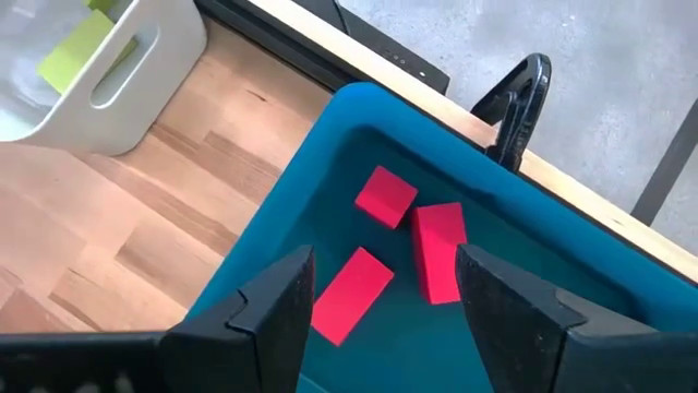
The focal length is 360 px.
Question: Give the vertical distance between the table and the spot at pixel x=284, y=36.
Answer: 1.7 cm

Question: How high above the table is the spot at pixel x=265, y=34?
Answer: 1.9 cm

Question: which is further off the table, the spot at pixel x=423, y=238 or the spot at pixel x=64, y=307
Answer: the spot at pixel x=423, y=238

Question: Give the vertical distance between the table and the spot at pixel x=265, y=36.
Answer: 1.8 cm

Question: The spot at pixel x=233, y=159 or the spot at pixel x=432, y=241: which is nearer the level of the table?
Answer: the spot at pixel x=233, y=159

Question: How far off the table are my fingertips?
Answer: 14.9 cm

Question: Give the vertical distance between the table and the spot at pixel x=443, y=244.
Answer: 3.7 cm

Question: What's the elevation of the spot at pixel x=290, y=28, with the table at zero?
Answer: 2.1 cm

